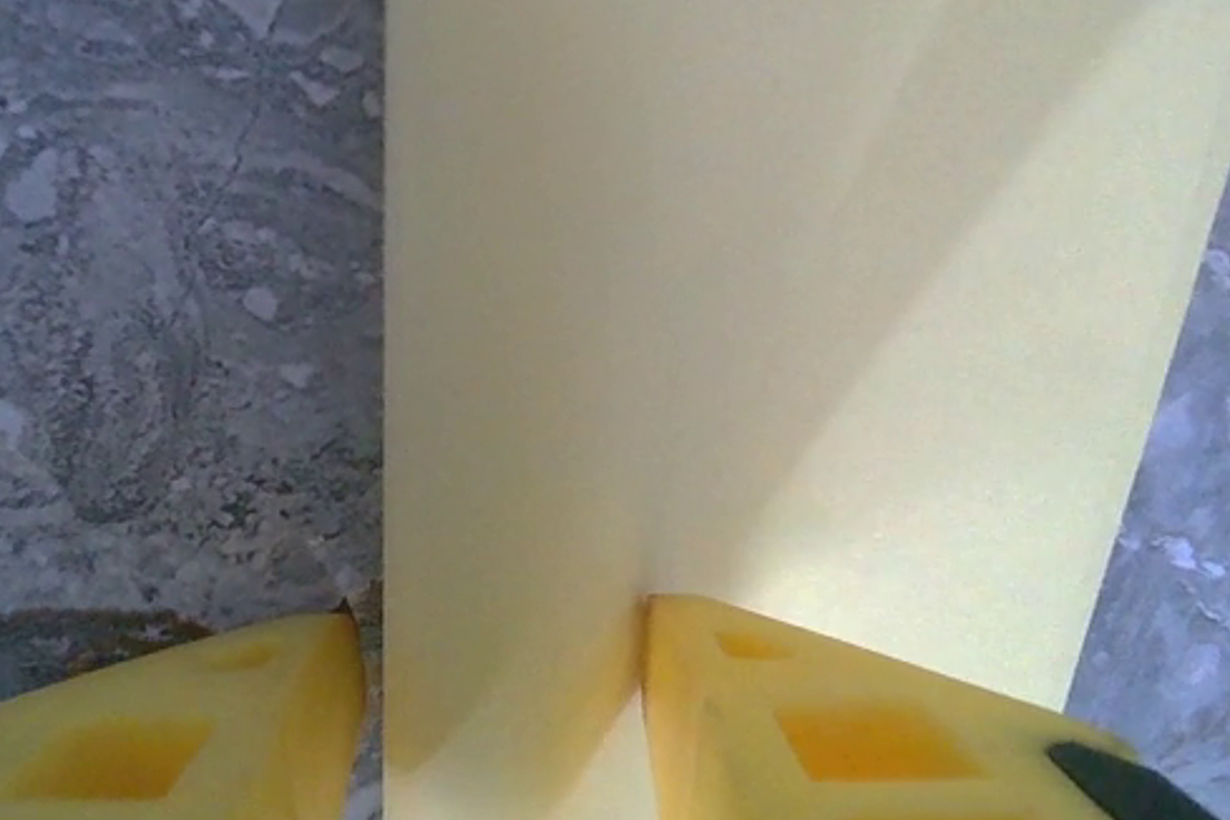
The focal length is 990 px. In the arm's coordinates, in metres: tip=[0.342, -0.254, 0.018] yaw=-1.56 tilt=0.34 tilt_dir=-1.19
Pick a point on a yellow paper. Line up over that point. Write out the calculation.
Yellow paper: pixel (826, 21)
Spot straight below the gripper: (486, 652)
Gap right in the image: about 0.028 m
Gap up in the image: about 0.057 m
Image right, in the arm's axes = (cos(yaw), sin(yaw)) = (cos(-1.56), sin(-1.56)) = (0.011, -1.000)
Image up, in the arm's axes = (-sin(yaw), cos(yaw)) = (1.000, 0.011)
Move = gap right * image right + gap up * image up = 0.028 * (0.011, -1.000) + 0.057 * (1.000, 0.011) = (0.057, -0.027) m
Goal = tip + move = (0.342, -0.254) + (0.057, -0.027) = (0.399, -0.281) m
Length of the move = sqrt(0.057^2 + (-0.027)^2) = 0.063 m
Lined up to begin with (within 0.02 m)? 0.063 >= 0.02, so no
